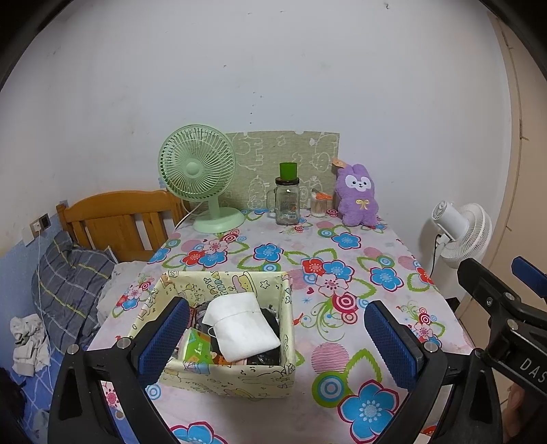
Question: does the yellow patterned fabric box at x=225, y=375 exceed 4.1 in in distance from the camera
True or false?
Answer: True.

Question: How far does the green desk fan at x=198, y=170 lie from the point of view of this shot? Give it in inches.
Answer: Approx. 19.0 in.

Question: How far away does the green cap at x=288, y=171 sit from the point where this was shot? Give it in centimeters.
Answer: Approx. 58.3 cm.

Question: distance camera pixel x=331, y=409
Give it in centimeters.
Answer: Approx. 19.5 cm.

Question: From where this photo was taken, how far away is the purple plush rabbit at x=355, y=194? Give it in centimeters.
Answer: Approx. 61.7 cm.

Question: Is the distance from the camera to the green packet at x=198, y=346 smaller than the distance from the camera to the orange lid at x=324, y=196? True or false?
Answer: True.

